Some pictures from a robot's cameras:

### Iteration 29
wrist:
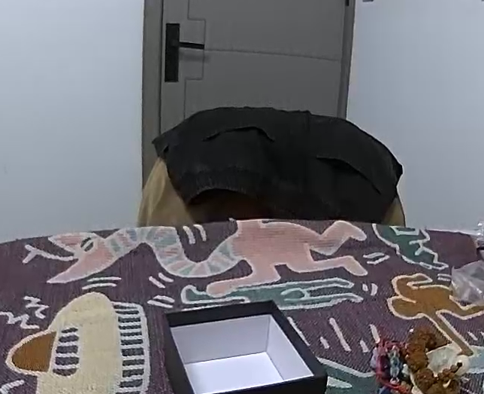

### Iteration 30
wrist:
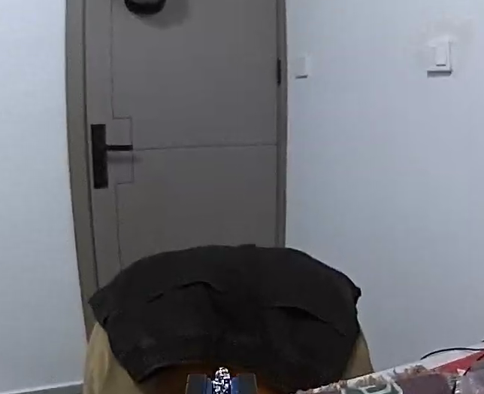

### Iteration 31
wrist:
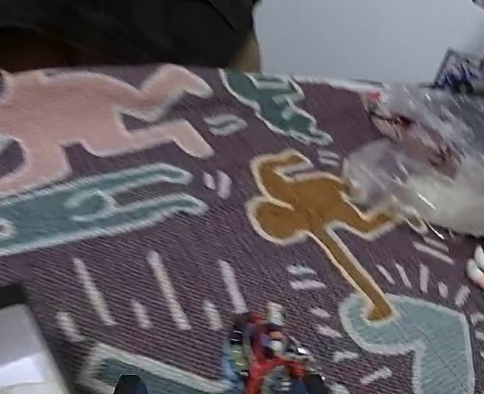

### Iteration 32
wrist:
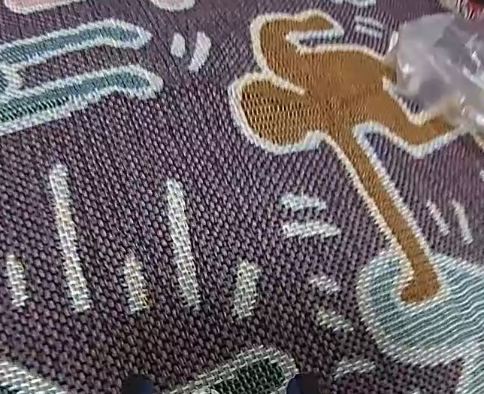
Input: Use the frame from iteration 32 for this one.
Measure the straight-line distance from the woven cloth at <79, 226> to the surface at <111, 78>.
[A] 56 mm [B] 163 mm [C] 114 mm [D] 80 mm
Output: D
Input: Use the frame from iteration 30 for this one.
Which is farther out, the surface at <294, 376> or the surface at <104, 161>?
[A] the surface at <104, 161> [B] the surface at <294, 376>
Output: A
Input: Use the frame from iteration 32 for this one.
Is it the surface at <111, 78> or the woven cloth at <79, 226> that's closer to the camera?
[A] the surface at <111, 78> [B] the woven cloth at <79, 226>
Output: B
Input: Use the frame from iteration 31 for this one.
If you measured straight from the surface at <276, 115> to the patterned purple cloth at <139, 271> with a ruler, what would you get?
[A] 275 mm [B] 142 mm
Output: A
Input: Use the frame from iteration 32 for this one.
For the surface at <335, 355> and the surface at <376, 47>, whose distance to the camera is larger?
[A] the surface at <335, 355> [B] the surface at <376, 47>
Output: B
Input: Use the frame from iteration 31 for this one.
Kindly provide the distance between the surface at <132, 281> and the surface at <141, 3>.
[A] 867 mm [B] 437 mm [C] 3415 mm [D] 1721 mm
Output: B
